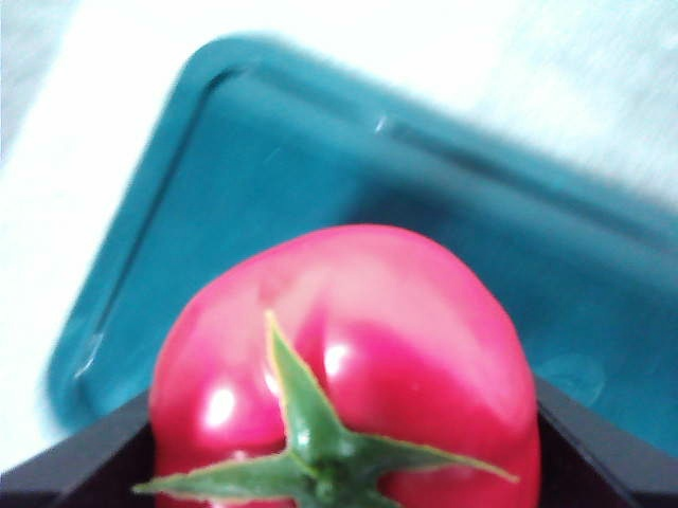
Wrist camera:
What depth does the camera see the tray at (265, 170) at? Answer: About 6.8in
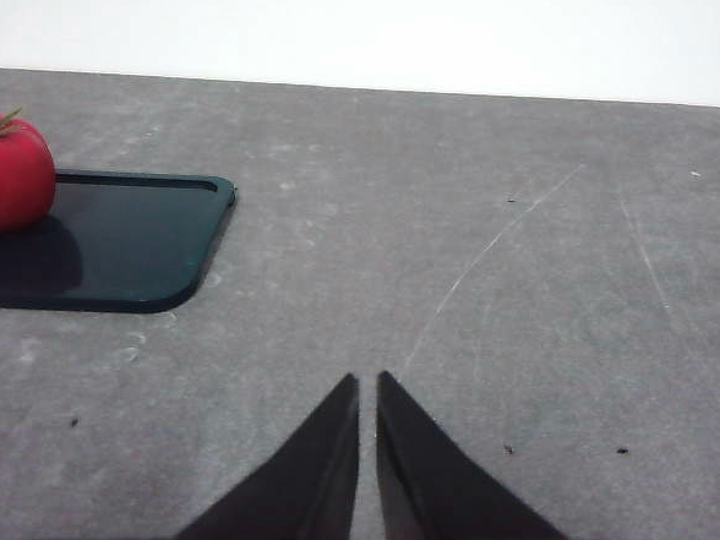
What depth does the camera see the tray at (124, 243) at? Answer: About 14.5in
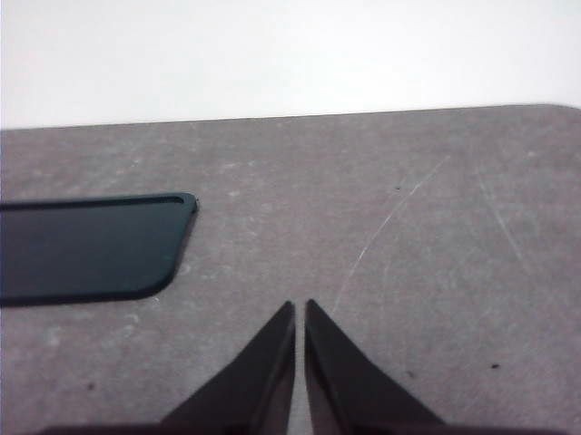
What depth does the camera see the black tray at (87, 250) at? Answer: About 14.6in
